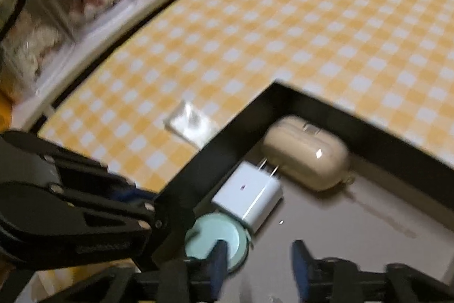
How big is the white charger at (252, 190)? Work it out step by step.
True size ≈ 4.4 cm
Opposite edges: (233, 216), (266, 172)
Size in the image = sqrt((266 - 233)^2 + (216 - 172)^2) = 55 px
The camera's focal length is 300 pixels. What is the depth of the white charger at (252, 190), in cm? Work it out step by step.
Distance = focal length * true size / size in the image = 300 * 4.4 / 55 = 24.0 cm
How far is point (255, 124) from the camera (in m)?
0.244
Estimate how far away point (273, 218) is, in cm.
24.8
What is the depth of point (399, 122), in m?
0.276
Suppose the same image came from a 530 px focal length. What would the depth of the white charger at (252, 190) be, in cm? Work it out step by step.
Distance = focal length * true size / size in the image = 530 * 4.4 / 55 = 42.4 cm
